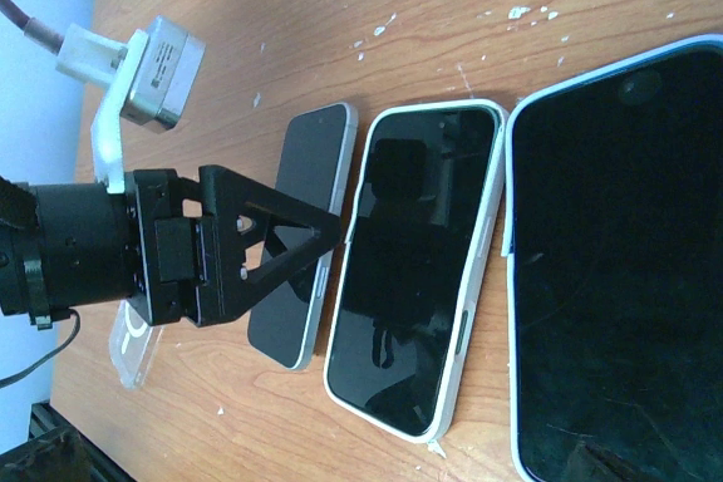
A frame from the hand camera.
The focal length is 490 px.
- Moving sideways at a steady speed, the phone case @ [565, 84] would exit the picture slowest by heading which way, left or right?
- left
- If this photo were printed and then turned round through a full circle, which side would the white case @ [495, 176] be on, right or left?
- right
